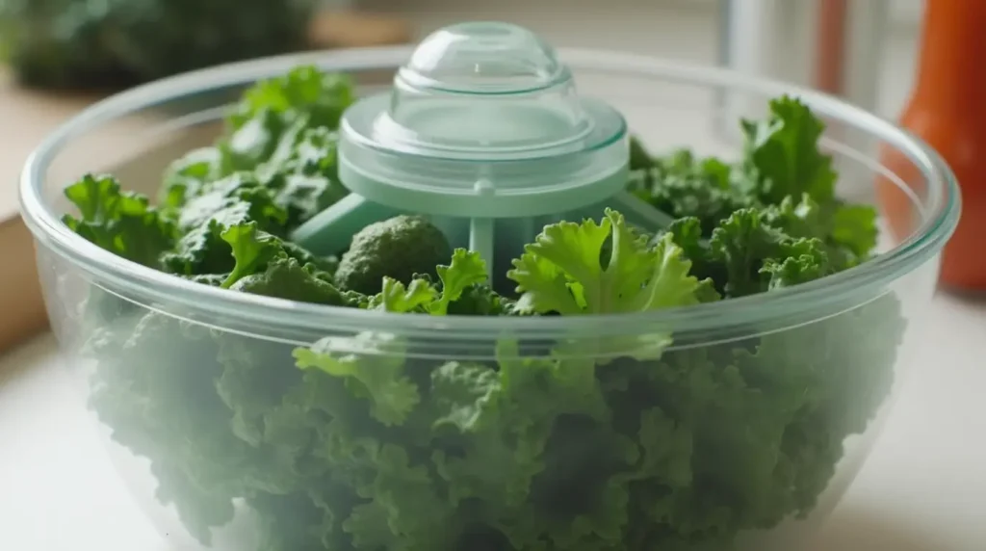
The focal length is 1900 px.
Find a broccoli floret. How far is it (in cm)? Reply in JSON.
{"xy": [392, 253], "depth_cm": 52.9}
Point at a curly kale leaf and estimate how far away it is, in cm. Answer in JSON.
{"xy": [601, 276], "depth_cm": 49.0}
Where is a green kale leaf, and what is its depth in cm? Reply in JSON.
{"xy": [119, 220], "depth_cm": 57.7}
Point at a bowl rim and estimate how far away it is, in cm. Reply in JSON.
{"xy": [481, 329], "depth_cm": 45.7}
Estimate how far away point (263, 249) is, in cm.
52.1
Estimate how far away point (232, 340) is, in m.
0.484
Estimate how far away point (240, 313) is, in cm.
47.0
